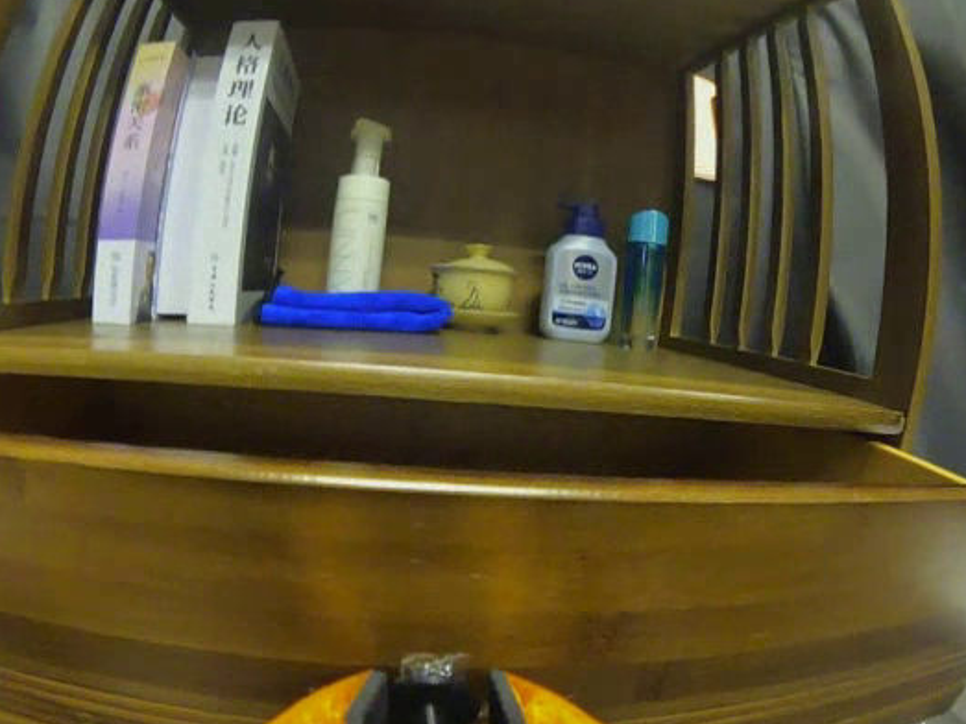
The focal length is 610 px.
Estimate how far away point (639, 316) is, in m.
0.505
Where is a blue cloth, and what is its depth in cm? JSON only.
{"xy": [377, 311], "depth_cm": 41.0}
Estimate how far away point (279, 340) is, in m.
0.305
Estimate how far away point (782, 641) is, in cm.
15.5
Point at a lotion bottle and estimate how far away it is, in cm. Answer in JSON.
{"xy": [361, 200], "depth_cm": 43.3}
